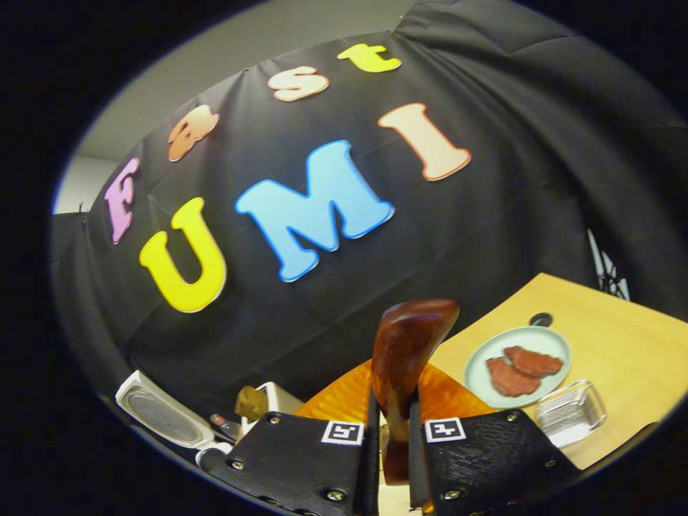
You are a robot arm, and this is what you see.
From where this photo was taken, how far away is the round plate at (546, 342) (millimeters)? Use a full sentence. Along the camera's viewing axis, the round plate at (546, 342) is 258 millimeters out.
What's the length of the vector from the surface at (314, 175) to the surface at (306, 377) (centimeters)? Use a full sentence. The straight-line distance between the surface at (314, 175) and the surface at (306, 377) is 62.6 centimeters.
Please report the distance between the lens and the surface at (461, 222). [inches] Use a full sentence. From the viewpoint of this photo, the surface at (461, 222) is 21.5 inches away.
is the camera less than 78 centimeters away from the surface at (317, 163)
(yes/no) Yes
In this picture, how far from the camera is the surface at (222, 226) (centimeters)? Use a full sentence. The distance between the lens and the surface at (222, 226) is 57.1 centimeters.
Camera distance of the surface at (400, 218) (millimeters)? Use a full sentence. From the viewpoint of this photo, the surface at (400, 218) is 561 millimeters away.
